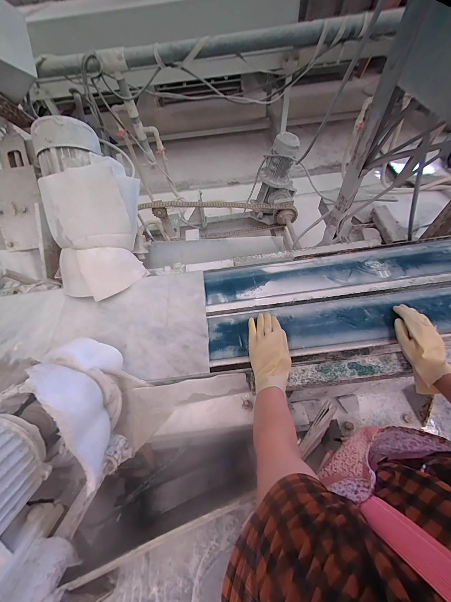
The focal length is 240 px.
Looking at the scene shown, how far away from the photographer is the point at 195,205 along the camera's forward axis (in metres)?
1.330

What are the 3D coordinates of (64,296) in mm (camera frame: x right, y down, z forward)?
(-455, -12, 670)

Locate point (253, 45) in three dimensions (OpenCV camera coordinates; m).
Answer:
(0.126, -1.145, 1.068)

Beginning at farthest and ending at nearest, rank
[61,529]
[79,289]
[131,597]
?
1. [131,597]
2. [79,289]
3. [61,529]

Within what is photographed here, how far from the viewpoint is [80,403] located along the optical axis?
37.8 centimetres

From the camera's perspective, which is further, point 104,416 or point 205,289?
point 205,289

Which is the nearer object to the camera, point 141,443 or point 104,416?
point 104,416

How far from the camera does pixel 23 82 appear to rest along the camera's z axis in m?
0.535

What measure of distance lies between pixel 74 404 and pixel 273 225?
146.6 cm

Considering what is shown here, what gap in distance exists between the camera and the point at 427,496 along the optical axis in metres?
0.171

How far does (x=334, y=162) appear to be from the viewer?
227.7 cm

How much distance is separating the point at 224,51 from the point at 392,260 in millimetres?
1229

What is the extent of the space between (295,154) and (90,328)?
52.16 inches

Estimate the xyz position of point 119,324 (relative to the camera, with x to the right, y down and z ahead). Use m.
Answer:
(-0.275, 0.061, 0.619)

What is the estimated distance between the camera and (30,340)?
61.0 cm

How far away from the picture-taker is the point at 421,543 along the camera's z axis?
14.7 cm

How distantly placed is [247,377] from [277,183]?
128.4 cm

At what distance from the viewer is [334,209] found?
69.5 cm

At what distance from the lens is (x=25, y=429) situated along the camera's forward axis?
34.1 cm

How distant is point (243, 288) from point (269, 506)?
50.5cm

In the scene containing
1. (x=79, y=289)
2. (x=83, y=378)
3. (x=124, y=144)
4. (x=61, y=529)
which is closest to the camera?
(x=61, y=529)

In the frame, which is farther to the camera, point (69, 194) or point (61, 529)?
point (69, 194)

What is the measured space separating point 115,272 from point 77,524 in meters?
0.509
